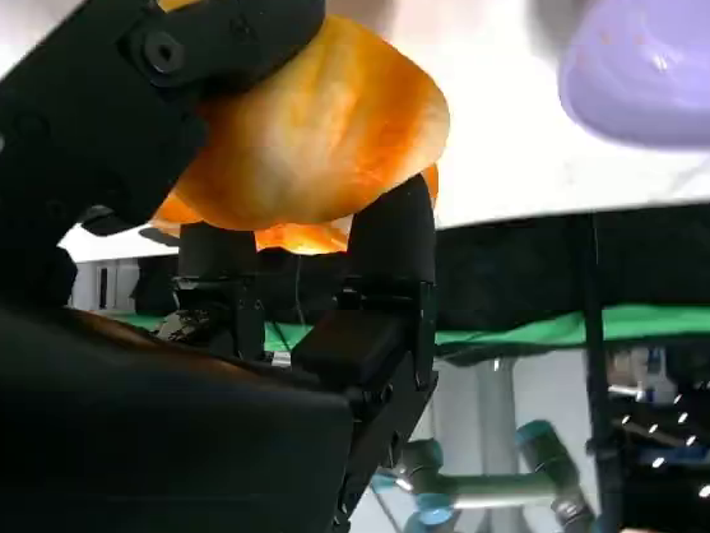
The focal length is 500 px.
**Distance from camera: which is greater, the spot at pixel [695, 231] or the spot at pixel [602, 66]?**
the spot at pixel [695, 231]

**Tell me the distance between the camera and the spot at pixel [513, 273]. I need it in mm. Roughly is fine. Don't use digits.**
seven hundred ten millimetres

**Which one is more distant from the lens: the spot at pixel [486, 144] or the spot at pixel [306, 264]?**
the spot at pixel [306, 264]

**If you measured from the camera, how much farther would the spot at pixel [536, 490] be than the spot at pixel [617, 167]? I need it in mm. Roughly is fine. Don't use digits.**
eight hundred twelve millimetres

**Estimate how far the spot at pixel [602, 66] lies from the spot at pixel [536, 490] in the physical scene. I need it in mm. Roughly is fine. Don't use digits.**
one thousand one hundred seventy-two millimetres

